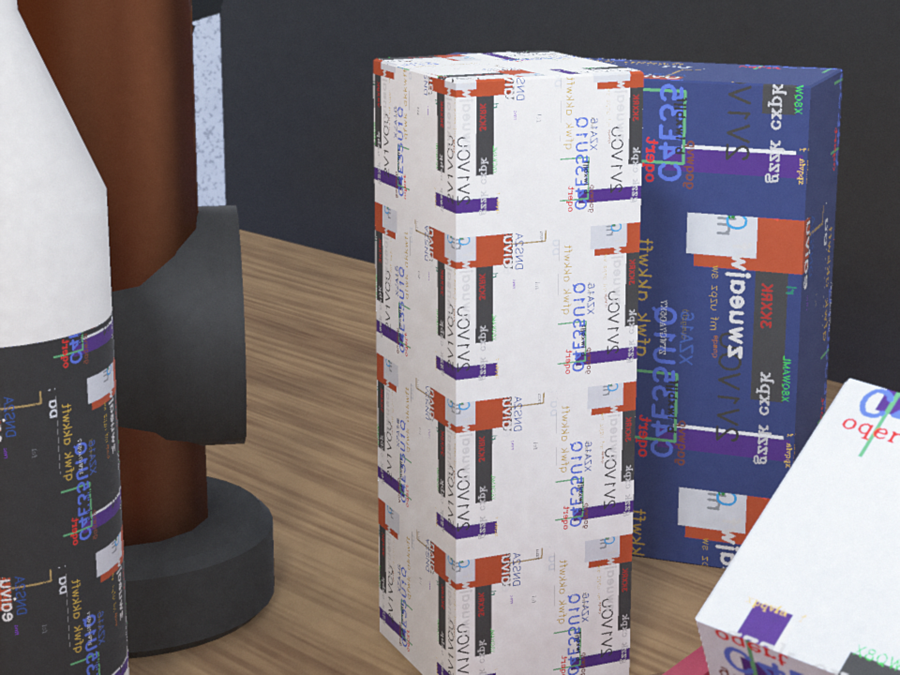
1. Work out how far the box at (506,359) is from the camera's viewpoint.
a. 16.7 cm
b. 32.1 cm
c. 61.6 cm
c. 61.6 cm
2. In terms of depth, which comes first from the camera: pixel (94,211) or pixel (452,422)?
a. pixel (452,422)
b. pixel (94,211)
b. pixel (94,211)
3. Please identify which of pixel (666,419) and pixel (841,362) is nearest the camera.
a. pixel (666,419)
b. pixel (841,362)
a. pixel (666,419)
4. For this image, determine the depth of pixel (420,519).
a. 138.8 cm
b. 65.2 cm
b. 65.2 cm
5. What is the depth value of pixel (539,11)?
a. 129.7 cm
b. 41.3 cm
c. 73.2 cm
d. 23.3 cm
a. 129.7 cm
6. What's the z-distance of pixel (604,277) from the camera?
a. 62.4 cm
b. 116.6 cm
a. 62.4 cm
